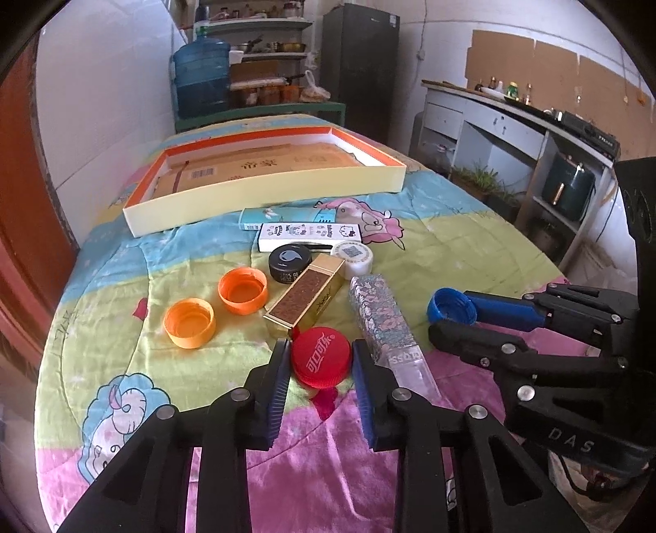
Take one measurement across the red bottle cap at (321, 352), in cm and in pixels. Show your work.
Physical size ≈ 2.9 cm
Edges: (321, 326), (321, 388)
Size in pixels = 388 − 326 = 62 px
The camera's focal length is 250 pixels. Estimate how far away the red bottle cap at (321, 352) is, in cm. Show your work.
Distance = focal length × physical size ÷ size in pixels = 250 × 2.9 ÷ 62 = 11.7 cm
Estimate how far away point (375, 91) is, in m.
1.771
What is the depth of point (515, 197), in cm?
98.5
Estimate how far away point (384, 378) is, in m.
0.091
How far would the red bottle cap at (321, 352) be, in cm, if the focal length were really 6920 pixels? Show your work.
Distance = focal length × physical size ÷ size in pixels = 6920 × 2.9 ÷ 62 = 323.7 cm
